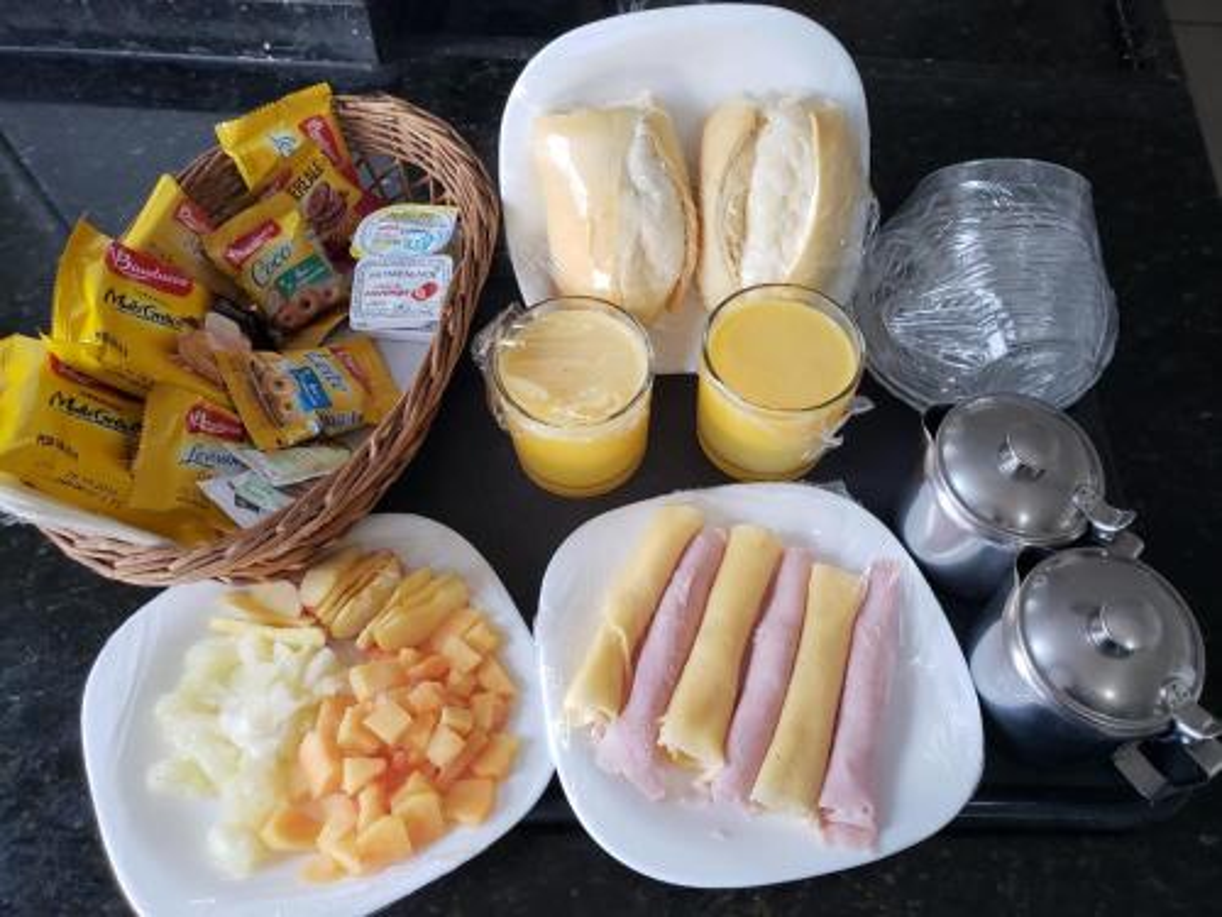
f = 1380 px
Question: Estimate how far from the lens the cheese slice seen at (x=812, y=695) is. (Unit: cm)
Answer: Approximately 62.2 cm

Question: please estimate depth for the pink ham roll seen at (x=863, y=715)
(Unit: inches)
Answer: Approximately 24.4 in

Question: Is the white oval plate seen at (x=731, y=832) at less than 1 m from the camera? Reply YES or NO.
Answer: YES

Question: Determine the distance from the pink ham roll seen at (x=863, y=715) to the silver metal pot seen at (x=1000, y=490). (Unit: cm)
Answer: Approximately 11.8 cm

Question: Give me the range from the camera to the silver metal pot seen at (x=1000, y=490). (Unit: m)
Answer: Approximately 0.615 m

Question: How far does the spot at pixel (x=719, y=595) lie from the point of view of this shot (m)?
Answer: Approximately 0.646 m

